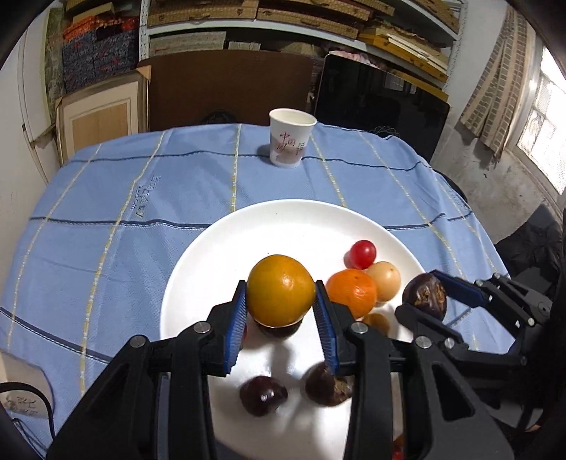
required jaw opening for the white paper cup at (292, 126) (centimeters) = 5.8
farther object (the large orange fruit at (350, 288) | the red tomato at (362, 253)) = red tomato
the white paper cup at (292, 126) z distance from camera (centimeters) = 28.1
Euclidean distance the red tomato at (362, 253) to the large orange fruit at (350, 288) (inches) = 2.2
